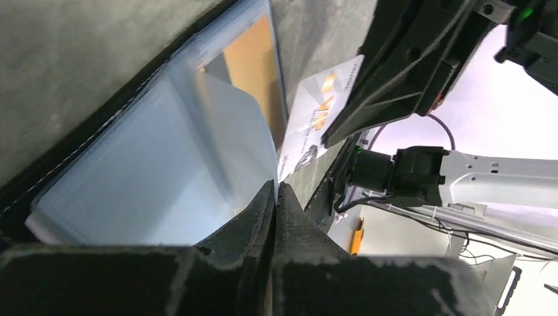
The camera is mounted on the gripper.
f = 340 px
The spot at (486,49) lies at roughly 24.6 inches from the camera.
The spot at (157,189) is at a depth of 5.4 inches.
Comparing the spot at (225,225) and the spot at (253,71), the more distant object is the spot at (253,71).
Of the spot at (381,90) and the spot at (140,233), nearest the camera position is the spot at (140,233).
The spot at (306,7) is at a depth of 9.8 inches.
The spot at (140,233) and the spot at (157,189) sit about 0.7 inches from each other.
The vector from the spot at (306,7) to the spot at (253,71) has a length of 4.4 inches.
